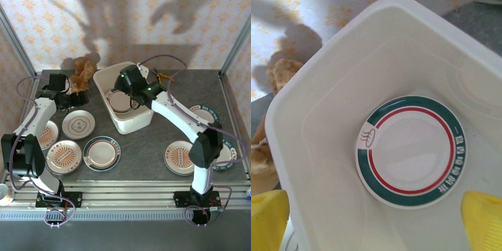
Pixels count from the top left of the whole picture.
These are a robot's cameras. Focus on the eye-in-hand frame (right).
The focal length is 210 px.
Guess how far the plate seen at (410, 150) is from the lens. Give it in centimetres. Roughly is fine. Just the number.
34
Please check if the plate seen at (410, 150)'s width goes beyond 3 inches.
Yes
